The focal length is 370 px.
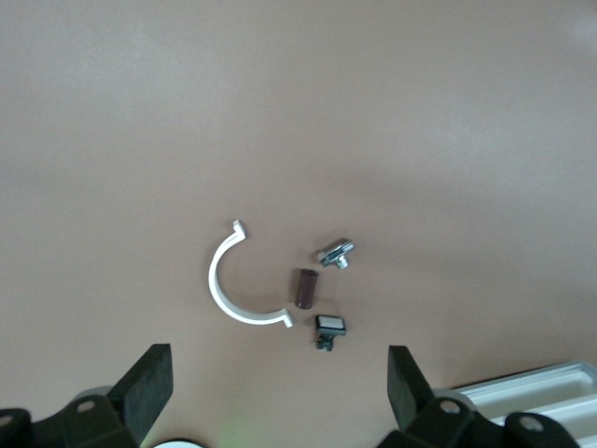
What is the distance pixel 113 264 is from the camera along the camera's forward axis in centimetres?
58.5

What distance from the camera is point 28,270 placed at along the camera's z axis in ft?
1.893

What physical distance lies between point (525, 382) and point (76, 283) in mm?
827

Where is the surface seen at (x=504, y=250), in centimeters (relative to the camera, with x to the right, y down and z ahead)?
(36.2, 4.7, 63.5)

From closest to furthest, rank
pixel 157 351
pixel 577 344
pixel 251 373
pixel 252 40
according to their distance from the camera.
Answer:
1. pixel 157 351
2. pixel 252 40
3. pixel 251 373
4. pixel 577 344

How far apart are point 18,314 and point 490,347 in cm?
83.2

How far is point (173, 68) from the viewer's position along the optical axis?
51.5 centimetres

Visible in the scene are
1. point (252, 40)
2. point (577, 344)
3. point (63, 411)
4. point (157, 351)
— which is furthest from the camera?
point (577, 344)

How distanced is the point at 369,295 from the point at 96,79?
53.5 cm

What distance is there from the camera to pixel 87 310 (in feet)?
1.977

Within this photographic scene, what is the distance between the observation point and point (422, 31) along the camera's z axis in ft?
1.732

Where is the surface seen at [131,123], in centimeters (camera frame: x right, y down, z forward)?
(-24.0, -14.5, 53.1)

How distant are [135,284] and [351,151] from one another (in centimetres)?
40.8

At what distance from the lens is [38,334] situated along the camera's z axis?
60.7cm

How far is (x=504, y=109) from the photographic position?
1.864 feet

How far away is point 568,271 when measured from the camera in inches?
25.90

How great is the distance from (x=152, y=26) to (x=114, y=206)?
0.861ft

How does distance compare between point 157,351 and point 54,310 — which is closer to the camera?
point 157,351

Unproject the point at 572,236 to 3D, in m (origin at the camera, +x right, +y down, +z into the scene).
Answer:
(0.487, 0.022, 0.639)

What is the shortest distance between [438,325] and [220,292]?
39.7 centimetres

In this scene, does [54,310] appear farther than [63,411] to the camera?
Yes

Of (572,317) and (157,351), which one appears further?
(572,317)

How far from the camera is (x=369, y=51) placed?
1.738 ft
